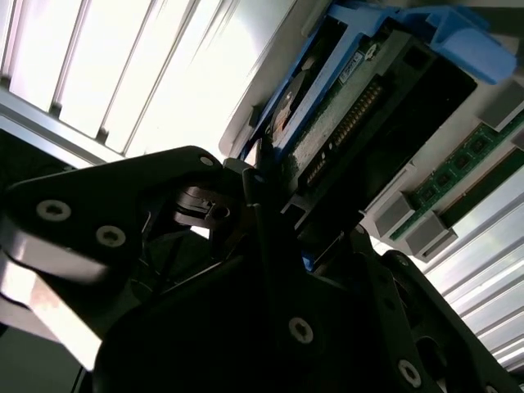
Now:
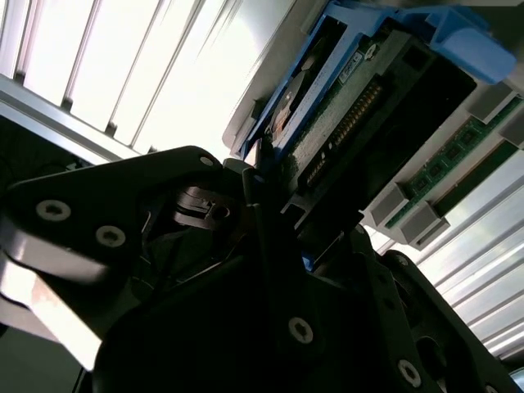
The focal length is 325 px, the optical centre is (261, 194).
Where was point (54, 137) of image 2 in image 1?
[42, 143]
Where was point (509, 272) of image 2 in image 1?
[518, 283]
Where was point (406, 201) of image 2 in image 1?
[412, 211]
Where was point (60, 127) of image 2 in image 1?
[48, 133]
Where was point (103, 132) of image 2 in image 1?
[94, 138]
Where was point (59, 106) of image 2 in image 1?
[47, 112]
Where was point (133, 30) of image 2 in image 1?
[124, 32]
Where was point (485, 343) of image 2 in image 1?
[491, 355]
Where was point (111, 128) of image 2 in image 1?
[102, 135]
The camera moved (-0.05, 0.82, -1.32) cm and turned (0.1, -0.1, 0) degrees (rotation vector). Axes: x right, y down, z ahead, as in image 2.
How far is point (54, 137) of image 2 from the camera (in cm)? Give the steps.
In image 1: (42, 143)
Lens distortion: small
With the camera's turn undone = (42, 143) rotated by (-0.1, 0.1, 0) degrees = (43, 144)
Disparity in x = 43 − 54 = -11 px
Pixels from centre = 43 − 261 = -218 px
Depth = (focal length × move right − pixels from centre × move ahead) / disparity = (325 × (-0.05) − (-218) × (-1.32)) / (-11) = (-16.25 − 287.76) / (-11) = -304.01 / (-11) = 27.6 cm
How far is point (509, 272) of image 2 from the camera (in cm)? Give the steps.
In image 1: (518, 283)
Lens distortion: small
With the camera's turn undone = (518, 283) rotated by (-0.1, 0.1, 0) degrees = (519, 284)
Disparity in y = 284 − 272 = 12 px
Pixels from centre = 284 − 194 = 90 px
Depth = (focal length × move down − pixels from centre × move ahead) / disparity = (325 × 0.82 − 90 × (-1.32)) / 12 = (266.5 − (-118.8)) / 12 = 385.3 / 12 = 32.1 cm
